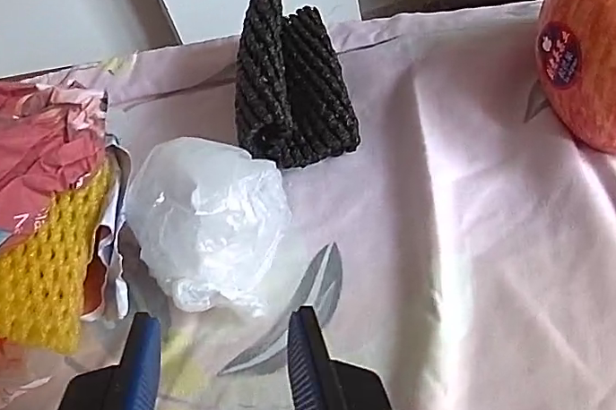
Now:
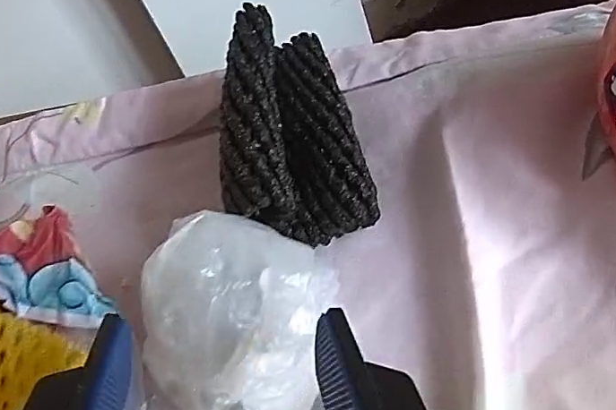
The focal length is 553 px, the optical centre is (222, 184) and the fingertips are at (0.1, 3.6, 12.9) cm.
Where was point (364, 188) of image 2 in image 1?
[348, 119]
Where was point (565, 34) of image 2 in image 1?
[517, 16]
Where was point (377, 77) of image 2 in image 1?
[365, 43]
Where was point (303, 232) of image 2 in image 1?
[298, 151]
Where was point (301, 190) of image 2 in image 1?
[298, 120]
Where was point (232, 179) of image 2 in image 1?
[244, 102]
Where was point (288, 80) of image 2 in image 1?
[292, 40]
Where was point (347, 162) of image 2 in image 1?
[335, 99]
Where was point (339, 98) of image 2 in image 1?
[332, 54]
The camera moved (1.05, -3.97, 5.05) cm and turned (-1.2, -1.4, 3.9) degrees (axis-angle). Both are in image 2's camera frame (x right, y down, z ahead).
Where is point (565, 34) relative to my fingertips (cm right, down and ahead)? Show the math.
Same point in image 1: (517, 16)
Lens distortion: too large to triangulate
Estimated depth ≈ 18.9 cm
Right of the camera ≈ 14.1 cm
Down from the camera ≈ -6.2 cm
From the fingertips = (right, down, depth) - fingertips = (14.1, -6.2, 18.9) - (0.1, 3.6, 12.9) = (14.0, -9.8, 6.0) cm
If I closed now, would that point be between the fingertips? no
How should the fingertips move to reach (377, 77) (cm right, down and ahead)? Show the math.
Same point in image 1: (365, 43)
Lens distortion: too large to triangulate
Estimated depth ≈ 22.2 cm
Right of the camera ≈ 6.5 cm
Down from the camera ≈ -4.5 cm
From the fingertips = (right, down, depth) - fingertips = (6.5, -4.5, 22.2) - (0.1, 3.6, 12.9) = (6.4, -8.1, 9.3) cm
If I closed now, would that point be between the fingertips? no
